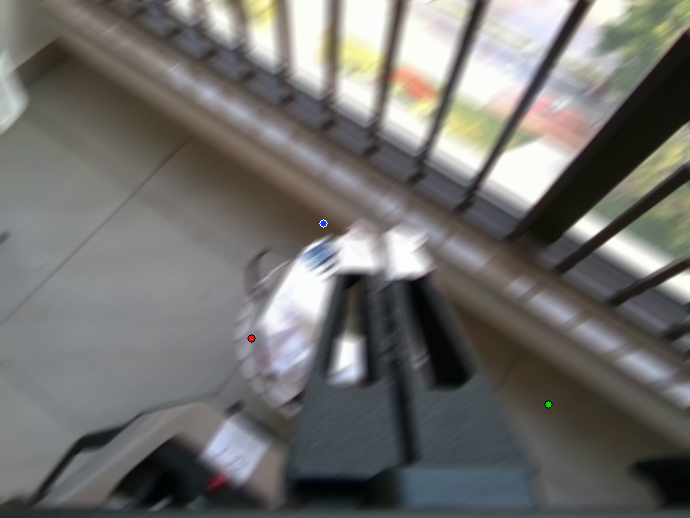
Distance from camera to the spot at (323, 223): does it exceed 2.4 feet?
Yep

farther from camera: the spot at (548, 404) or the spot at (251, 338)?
The spot at (548, 404)

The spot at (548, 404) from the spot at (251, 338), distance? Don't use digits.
Three feet

